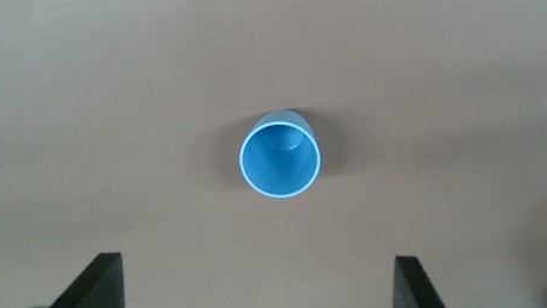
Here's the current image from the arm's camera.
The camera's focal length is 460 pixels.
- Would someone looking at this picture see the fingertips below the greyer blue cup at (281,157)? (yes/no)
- yes
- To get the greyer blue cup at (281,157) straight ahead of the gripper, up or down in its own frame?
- down
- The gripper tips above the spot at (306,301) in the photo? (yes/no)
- yes
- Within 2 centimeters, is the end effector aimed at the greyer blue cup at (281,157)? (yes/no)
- no
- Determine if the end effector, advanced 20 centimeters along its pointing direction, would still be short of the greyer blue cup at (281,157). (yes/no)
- yes
